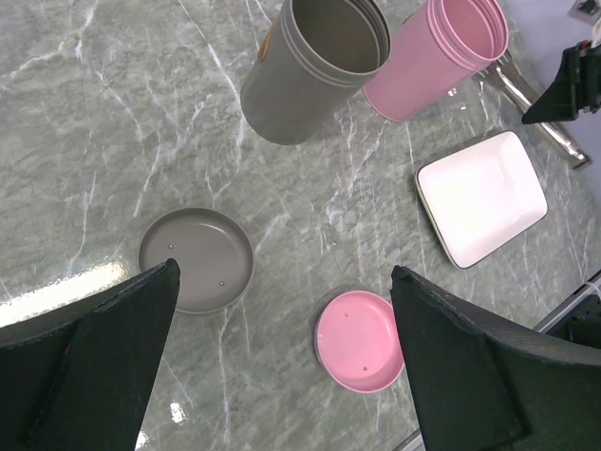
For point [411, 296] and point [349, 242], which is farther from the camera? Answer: point [349, 242]
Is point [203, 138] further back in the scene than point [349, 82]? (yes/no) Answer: yes
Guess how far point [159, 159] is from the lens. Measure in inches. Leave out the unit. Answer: 15.6
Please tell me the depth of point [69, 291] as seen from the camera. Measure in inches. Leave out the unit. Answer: 13.3
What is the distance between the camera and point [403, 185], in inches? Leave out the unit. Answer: 20.8
